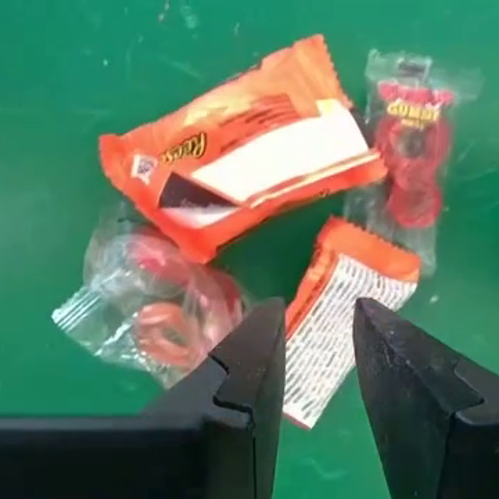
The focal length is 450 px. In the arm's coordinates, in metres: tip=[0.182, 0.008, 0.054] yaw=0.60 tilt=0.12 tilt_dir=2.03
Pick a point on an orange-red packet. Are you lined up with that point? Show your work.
Orange-red packet: at (259, 147)
Going straight down, the gripper lands at: (314, 266)
Error right in the image ≈ -0.018 m
Error up in the image ≈ 0.040 m
Image right, in the arm's axes = (cos(yaw), sin(yaw)) = (cos(0.60), sin(0.60)) = (0.825, 0.565)
Image up, in the arm's axes = (-sin(yaw), cos(yaw)) = (-0.565, 0.825)
Move = error right * image right + error up * image up = -0.018 * (0.825, 0.565) + 0.040 * (-0.565, 0.825) = (-0.037, 0.023) m
Target = tip + move = (0.182, 0.008) + (-0.037, 0.023) = (0.145, 0.031) m
Length of the move = sqrt((-0.037)^2 + 0.023^2) = 0.044 m
Lined up (within 0.02 m)? 0.044 >= 0.02, so no
